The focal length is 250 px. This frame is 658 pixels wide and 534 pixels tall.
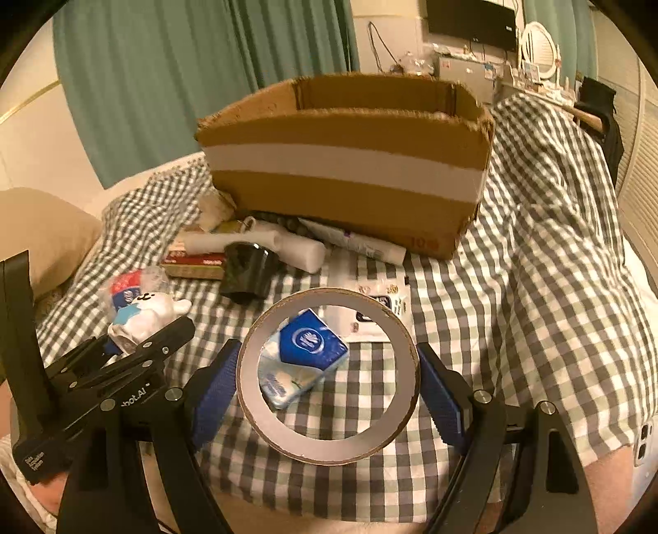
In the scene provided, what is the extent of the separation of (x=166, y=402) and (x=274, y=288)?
0.20 meters

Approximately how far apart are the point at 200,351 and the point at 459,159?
11.07 inches

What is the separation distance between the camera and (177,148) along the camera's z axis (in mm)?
1070

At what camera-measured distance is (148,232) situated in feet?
1.15

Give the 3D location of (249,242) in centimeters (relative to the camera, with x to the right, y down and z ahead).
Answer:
(-7.5, -3.2, 22.9)

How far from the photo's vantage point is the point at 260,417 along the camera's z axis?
10.6 centimetres

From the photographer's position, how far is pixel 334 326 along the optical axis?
0.719 ft

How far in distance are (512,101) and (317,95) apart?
0.35 metres

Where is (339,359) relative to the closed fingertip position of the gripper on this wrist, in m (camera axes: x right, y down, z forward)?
(0.008, 0.028, 0.060)

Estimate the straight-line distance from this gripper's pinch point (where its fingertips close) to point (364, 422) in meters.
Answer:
0.08

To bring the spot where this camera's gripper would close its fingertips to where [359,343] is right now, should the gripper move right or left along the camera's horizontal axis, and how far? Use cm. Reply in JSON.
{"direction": "right", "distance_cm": 2.5}

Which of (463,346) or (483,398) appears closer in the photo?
(483,398)

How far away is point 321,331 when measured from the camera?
199mm

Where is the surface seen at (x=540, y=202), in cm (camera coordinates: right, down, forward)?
(26.3, -9.2, 22.4)

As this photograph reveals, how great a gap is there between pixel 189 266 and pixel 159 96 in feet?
4.18

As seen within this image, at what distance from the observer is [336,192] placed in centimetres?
21.5

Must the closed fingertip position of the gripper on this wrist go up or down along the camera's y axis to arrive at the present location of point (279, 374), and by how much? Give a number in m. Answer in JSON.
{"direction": "down", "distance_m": 0.038}

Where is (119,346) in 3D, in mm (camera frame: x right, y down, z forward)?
(-165, 56, 143)

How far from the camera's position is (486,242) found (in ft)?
0.81

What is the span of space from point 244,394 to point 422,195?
7.39 inches

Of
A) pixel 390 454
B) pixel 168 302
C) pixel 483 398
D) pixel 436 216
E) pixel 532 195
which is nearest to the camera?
pixel 483 398

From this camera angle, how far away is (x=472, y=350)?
0.18 m

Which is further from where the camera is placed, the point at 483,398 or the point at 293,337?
the point at 293,337

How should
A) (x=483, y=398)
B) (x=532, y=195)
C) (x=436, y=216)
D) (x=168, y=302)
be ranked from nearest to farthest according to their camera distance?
(x=483, y=398), (x=168, y=302), (x=436, y=216), (x=532, y=195)

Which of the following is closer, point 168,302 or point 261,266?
point 168,302

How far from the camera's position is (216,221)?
0.927 ft

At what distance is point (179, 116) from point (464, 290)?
1.53m
